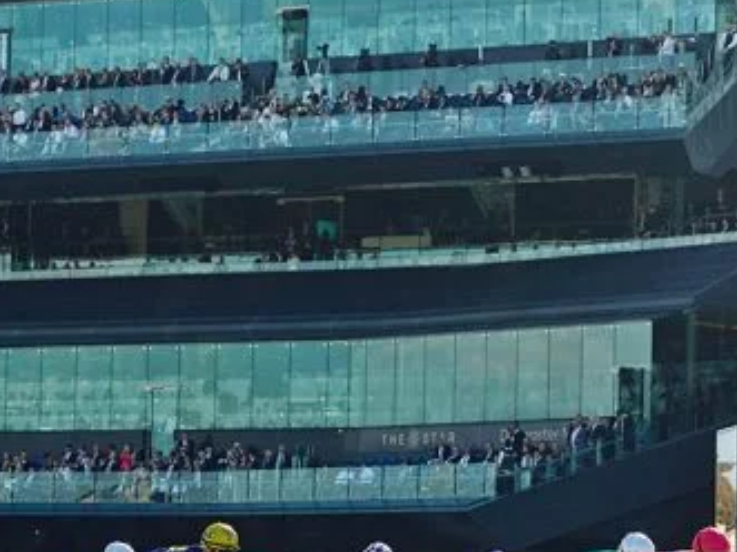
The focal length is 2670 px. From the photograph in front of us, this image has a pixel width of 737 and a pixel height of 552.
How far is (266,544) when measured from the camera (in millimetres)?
40300

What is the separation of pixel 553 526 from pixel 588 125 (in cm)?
659

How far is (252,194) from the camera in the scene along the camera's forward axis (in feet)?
146

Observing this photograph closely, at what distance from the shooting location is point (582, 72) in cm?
4140

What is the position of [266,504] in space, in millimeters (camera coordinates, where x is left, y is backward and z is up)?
(1507, -39295, -3357)

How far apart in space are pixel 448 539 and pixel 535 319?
14.3 ft

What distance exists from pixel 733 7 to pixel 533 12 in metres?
3.24

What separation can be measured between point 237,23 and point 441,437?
27.6ft

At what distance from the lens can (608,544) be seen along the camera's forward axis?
38.7 metres

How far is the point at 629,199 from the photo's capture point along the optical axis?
4174 centimetres

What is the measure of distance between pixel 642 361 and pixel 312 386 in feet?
19.8

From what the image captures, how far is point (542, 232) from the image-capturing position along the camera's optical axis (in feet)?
139

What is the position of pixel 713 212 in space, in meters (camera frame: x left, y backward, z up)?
(-5.36, -41.31, 0.99)

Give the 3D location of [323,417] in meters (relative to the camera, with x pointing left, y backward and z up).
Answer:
(0.71, -42.28, -2.24)

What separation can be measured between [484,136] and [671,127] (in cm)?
304

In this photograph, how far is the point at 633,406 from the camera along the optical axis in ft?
128

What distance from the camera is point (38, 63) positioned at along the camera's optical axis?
4653cm

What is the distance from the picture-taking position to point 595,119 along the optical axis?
3992 cm
